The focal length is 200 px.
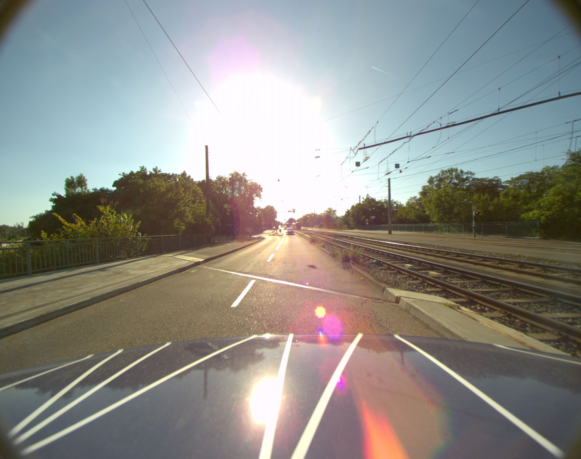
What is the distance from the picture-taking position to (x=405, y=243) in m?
16.8

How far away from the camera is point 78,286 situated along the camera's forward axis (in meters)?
6.04

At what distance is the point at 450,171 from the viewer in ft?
157

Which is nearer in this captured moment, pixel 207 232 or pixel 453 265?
pixel 453 265

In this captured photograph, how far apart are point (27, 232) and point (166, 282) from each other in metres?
21.3

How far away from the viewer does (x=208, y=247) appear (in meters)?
19.3

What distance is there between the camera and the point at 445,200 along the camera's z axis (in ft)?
84.7

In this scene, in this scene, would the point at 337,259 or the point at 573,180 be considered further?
the point at 573,180

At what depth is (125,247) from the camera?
11.7m

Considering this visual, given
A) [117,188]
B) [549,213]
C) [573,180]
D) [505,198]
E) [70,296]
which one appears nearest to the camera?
[70,296]

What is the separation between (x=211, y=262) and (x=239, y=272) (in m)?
3.61

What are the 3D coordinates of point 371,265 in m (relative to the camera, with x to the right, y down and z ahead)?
(3.48, 1.45, 8.91)

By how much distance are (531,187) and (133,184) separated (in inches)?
3232

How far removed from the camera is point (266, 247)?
61.5ft

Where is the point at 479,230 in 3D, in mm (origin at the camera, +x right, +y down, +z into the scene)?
(21620, -103, 23524)

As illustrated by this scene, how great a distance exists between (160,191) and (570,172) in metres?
55.1

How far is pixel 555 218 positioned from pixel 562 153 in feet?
101

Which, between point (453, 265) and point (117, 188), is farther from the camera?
point (117, 188)

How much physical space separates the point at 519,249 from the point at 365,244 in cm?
940

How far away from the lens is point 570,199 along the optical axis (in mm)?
16133

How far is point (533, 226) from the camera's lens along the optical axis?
1763cm

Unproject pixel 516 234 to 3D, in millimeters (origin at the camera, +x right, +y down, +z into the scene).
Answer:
(21198, 238, 19211)

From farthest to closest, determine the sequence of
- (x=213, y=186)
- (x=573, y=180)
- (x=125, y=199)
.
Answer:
1. (x=213, y=186)
2. (x=573, y=180)
3. (x=125, y=199)
